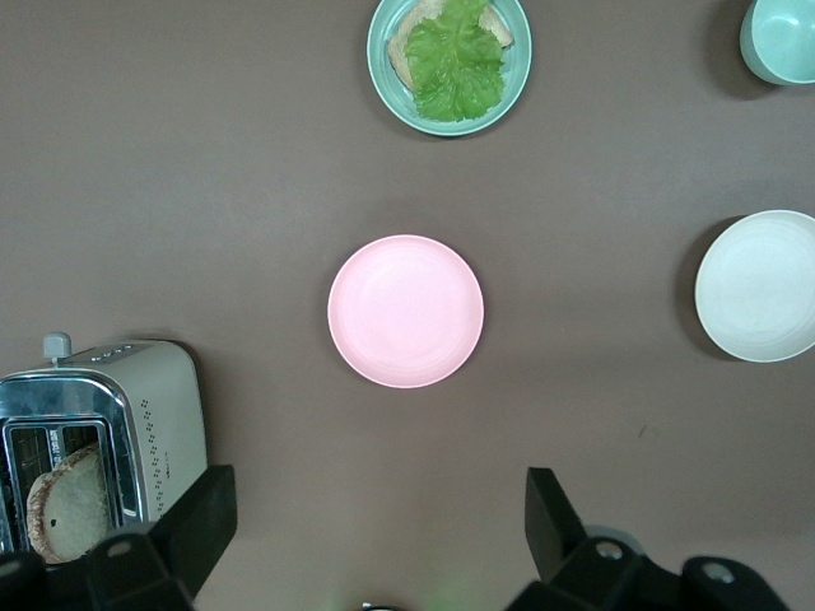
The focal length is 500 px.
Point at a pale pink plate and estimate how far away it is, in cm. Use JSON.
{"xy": [404, 311], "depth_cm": 65.3}
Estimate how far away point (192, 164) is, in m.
0.63
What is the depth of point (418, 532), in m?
0.70
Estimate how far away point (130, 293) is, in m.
0.65
